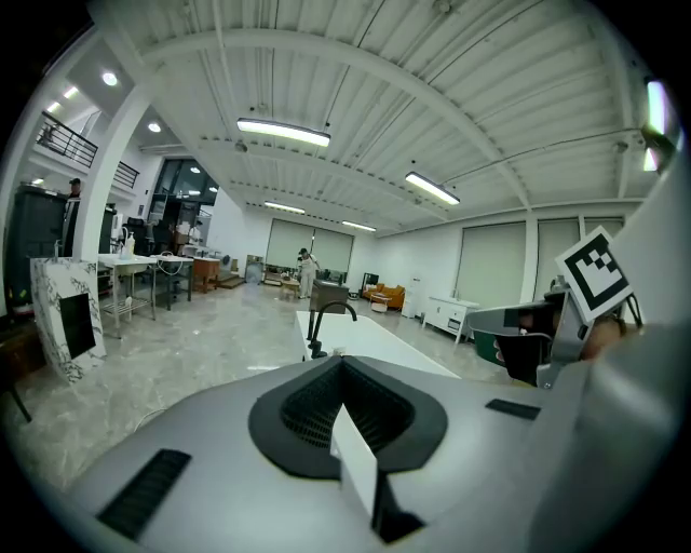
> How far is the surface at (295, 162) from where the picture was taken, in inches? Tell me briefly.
The range from the camera to the surface at (295, 162) is 96.4 inches.
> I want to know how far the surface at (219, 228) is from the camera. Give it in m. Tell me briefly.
The surface at (219, 228) is at a depth of 4.604 metres.
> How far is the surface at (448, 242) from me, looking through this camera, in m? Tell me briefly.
The z-distance from the camera to the surface at (448, 242) is 3.893 metres.
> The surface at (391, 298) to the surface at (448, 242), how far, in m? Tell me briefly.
Straight-line distance, the surface at (391, 298) to the surface at (448, 242): 2.346 metres.
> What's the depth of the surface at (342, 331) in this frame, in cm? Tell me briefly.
Looking through the camera, the surface at (342, 331) is about 122.4 centimetres away.
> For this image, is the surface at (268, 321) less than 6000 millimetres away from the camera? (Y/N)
Y
